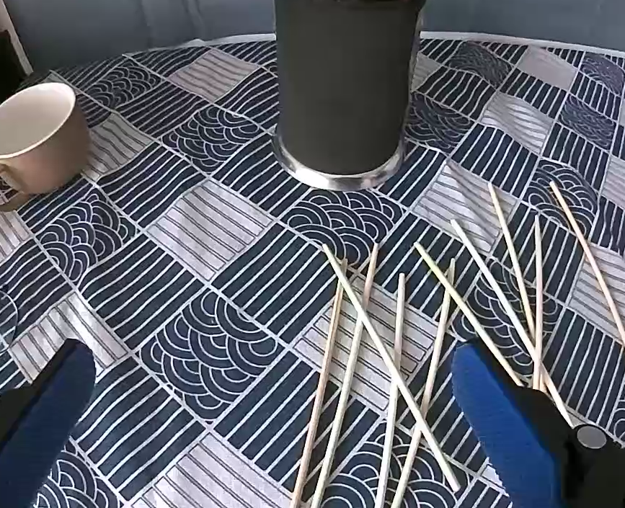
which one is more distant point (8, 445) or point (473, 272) Point (473, 272) is more distant.
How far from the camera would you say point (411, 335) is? Roughly 29.4 centimetres.
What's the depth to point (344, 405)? It's 26.5 centimetres away.
